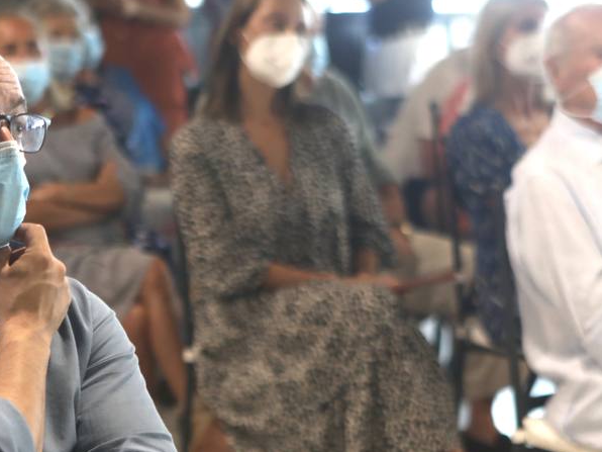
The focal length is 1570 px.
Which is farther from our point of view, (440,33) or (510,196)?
(440,33)

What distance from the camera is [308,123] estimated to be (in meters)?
3.94

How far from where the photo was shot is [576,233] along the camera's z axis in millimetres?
3130

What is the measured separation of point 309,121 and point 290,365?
2.24 feet

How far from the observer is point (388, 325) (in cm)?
356

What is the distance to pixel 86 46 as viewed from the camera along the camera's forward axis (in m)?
5.05

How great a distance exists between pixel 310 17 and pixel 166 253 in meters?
0.99

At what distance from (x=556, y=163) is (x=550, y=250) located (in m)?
0.20

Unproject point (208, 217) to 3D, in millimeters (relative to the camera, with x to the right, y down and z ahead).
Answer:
(-219, -19, 3711)

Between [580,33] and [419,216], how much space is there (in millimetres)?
1909

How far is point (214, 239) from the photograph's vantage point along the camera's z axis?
3.71 meters

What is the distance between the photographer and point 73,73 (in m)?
4.83

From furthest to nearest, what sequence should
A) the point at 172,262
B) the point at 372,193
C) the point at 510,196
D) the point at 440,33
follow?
the point at 440,33, the point at 172,262, the point at 372,193, the point at 510,196

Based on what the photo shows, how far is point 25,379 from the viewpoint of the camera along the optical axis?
1.70m

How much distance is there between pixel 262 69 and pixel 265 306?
599 millimetres

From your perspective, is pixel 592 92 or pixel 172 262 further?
pixel 172 262

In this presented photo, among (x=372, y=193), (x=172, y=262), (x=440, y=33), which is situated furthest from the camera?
(x=440, y=33)

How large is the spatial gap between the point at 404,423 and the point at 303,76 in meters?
1.66

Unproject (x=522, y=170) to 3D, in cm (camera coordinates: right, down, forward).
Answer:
(46, -11, 326)

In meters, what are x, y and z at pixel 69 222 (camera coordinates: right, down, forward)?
(-0.62, -0.01, 4.21)

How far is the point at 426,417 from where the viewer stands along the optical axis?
354 centimetres

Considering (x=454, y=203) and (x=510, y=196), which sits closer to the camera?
(x=510, y=196)

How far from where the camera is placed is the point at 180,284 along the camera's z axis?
13.2 feet
